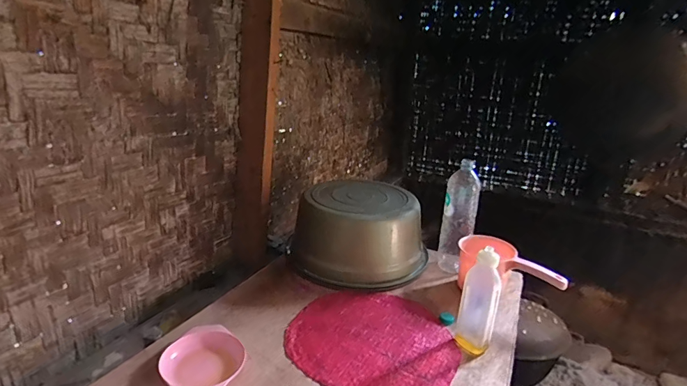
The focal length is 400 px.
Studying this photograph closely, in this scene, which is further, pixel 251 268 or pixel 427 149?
pixel 427 149

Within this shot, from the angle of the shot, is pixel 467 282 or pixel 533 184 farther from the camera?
pixel 533 184

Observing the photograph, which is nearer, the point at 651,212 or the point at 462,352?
the point at 462,352

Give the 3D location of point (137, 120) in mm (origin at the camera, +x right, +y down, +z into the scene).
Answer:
(-438, -153, 854)

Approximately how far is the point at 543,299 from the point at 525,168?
2.354 feet

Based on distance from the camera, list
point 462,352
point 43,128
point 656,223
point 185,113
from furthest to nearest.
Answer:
point 656,223 > point 185,113 > point 462,352 > point 43,128

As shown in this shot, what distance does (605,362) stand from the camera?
2.134m

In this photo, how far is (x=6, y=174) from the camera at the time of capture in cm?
66.8

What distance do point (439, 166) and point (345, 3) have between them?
46.57 inches

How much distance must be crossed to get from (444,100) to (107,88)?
5.923 ft

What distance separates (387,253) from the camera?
1.068 metres

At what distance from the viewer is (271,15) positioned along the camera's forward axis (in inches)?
39.44

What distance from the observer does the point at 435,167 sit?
238.8 cm

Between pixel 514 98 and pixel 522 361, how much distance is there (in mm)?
1271

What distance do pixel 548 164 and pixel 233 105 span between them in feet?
5.741

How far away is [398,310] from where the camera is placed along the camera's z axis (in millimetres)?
950

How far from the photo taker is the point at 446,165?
2.356 m

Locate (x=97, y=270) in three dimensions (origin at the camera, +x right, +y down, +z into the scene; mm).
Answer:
(-530, 167, 865)

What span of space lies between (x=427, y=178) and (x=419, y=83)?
557 mm

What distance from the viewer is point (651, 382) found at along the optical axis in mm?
2132

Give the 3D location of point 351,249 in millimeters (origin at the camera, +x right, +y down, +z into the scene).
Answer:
(21, 146, 1036)

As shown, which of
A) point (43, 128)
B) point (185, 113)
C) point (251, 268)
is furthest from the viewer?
point (251, 268)

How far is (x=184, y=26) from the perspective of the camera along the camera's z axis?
886mm
